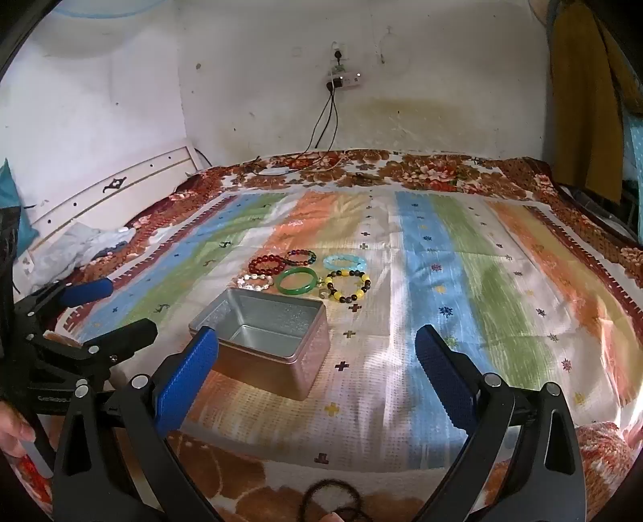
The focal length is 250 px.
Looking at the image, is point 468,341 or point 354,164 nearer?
point 468,341

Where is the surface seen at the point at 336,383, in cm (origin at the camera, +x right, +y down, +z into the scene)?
(1.7, 13.2, 24.9)

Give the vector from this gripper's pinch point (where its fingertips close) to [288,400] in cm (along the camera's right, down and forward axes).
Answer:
(-3.6, 11.2, 10.6)

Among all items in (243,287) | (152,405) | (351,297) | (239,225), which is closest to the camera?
(152,405)

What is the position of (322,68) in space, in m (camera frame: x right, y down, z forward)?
(0.009, -0.944, 0.925)

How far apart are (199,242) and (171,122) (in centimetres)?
108.6

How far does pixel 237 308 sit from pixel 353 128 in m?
1.068

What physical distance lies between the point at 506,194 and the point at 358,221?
688 millimetres

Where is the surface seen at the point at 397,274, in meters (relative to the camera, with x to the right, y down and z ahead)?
(0.136, 0.019, 0.425)

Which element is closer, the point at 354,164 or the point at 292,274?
the point at 292,274

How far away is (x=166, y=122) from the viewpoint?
1.066m

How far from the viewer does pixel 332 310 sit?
1.204 ft

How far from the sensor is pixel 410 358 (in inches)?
10.93

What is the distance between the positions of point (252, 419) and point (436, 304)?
30.2 cm

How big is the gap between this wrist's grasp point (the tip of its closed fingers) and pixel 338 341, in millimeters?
193

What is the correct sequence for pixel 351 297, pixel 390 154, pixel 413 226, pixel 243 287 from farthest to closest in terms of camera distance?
pixel 390 154
pixel 413 226
pixel 243 287
pixel 351 297

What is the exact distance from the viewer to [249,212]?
2.508ft

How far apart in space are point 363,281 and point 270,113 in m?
1.122

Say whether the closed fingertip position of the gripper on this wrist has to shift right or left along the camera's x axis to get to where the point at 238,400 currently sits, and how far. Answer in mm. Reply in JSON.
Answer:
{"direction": "left", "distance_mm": 92}

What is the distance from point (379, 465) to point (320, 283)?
0.989ft

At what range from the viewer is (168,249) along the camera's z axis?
0.602 meters

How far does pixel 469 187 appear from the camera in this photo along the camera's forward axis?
0.822 metres

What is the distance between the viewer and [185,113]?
116.7 cm

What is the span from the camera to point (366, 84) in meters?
0.932

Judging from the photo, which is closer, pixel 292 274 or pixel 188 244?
pixel 292 274

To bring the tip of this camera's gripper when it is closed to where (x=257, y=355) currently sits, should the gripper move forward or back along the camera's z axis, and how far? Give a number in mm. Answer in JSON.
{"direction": "forward", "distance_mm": 87}

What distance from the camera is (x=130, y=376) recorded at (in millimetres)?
245
